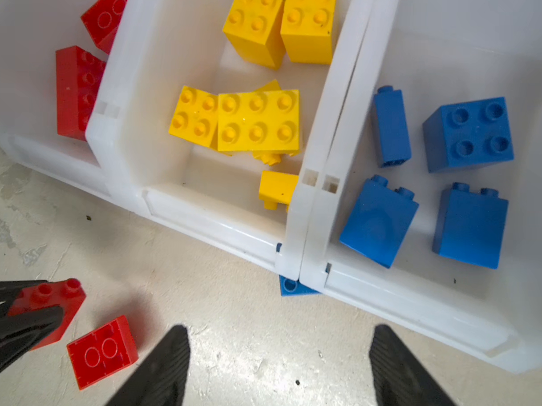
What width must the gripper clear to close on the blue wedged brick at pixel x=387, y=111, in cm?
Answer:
1.8 cm.
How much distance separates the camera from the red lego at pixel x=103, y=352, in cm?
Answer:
21.7 cm.
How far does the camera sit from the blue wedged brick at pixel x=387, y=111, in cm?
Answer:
17.5 cm.
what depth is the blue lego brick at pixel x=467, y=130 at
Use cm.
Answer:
16.0 cm.
